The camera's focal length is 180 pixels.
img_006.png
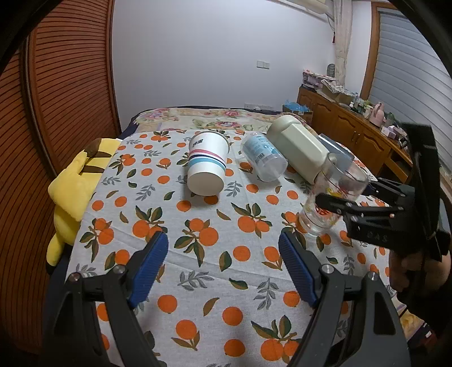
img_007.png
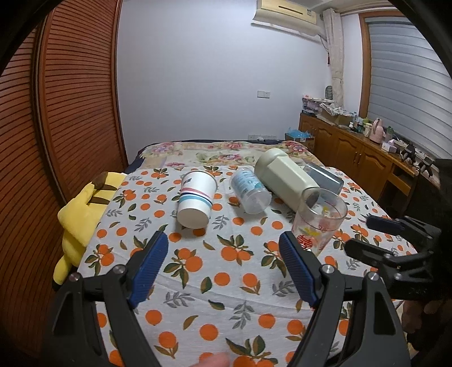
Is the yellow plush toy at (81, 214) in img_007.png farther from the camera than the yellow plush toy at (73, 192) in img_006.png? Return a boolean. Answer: True
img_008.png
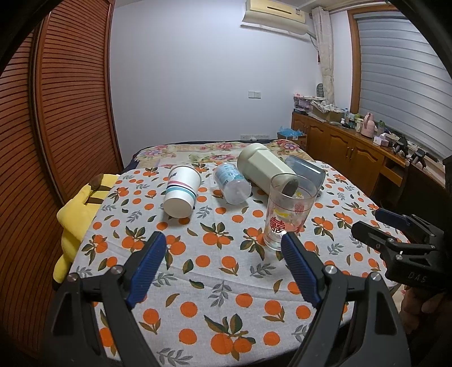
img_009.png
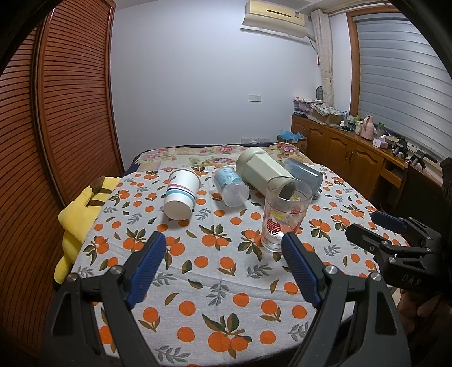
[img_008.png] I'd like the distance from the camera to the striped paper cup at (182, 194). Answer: 289 millimeters
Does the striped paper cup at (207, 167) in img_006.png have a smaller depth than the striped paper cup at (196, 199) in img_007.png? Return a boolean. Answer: True
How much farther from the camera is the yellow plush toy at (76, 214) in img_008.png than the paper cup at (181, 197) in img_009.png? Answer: 78 millimeters
